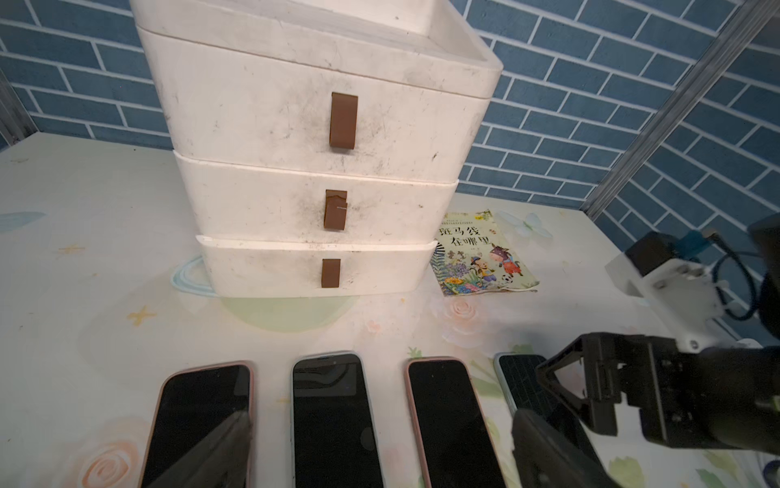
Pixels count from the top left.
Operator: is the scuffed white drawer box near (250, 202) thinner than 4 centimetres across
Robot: no
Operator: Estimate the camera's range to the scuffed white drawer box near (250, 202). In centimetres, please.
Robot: 26 centimetres
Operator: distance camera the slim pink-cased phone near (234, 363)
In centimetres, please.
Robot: 26 centimetres
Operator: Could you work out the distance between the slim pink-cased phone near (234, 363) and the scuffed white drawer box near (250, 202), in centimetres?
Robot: 14 centimetres
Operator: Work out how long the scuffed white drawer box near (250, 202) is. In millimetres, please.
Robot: 249 millimetres
